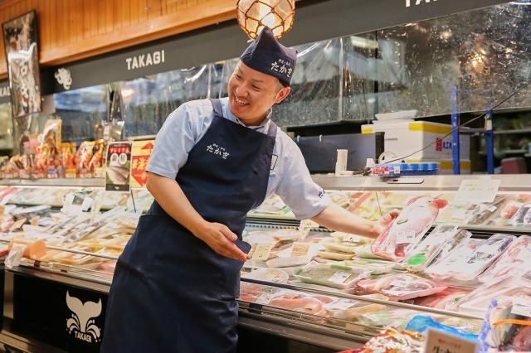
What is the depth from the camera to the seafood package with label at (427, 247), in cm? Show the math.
Opposite edges: (451, 224), (409, 270)
True span across the line of sight ≈ 27.5 cm
Span in pixels = sqrt((451 - 409)^2 + (270 - 224)^2) = 62 px
Focal length ≈ 570 px
Distance from the camera = focal length * true span / span in pixels = 570 * 27.5 / 62 = 252.8 cm
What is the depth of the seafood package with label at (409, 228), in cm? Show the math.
Opposite edges: (435, 197), (382, 258)
True span across the line of sight ≈ 35.4 cm
Span in pixels = sqrt((435 - 382)^2 + (258 - 197)^2) = 81 px
Distance from the camera = focal length * true span / span in pixels = 570 * 35.4 / 81 = 249.1 cm
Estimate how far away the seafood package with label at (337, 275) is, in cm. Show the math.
Opposite edges: (295, 276), (370, 272)
True span across the line of sight ≈ 32.6 cm
Span in pixels = sqrt((370 - 295)^2 + (276 - 272)^2) = 75 px
Distance from the camera = focal length * true span / span in pixels = 570 * 32.6 / 75 = 247.8 cm
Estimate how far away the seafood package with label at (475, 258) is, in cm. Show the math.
Opposite edges: (440, 279), (511, 235)
True span across the line of sight ≈ 34.5 cm
Span in pixels = sqrt((511 - 440)^2 + (279 - 235)^2) = 84 px
Distance from the camera = focal length * true span / span in pixels = 570 * 34.5 / 84 = 234.1 cm
